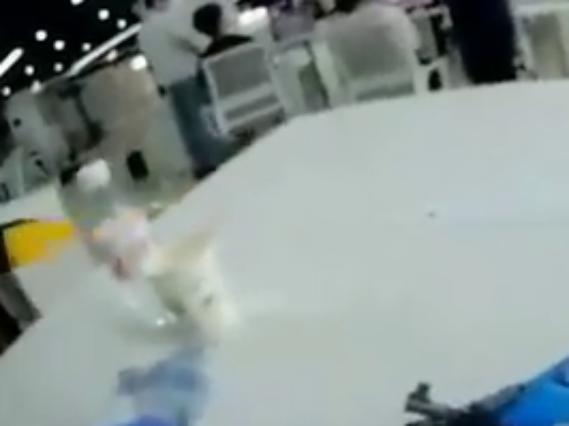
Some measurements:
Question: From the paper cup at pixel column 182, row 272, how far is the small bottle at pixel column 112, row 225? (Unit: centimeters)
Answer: Straight line: 10 centimeters.

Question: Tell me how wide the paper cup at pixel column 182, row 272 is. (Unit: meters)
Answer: 0.06 meters

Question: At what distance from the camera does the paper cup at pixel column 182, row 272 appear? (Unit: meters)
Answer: Roughly 0.36 meters from the viewpoint.

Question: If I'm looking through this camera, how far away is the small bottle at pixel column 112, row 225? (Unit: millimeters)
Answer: Looks like 389 millimeters.

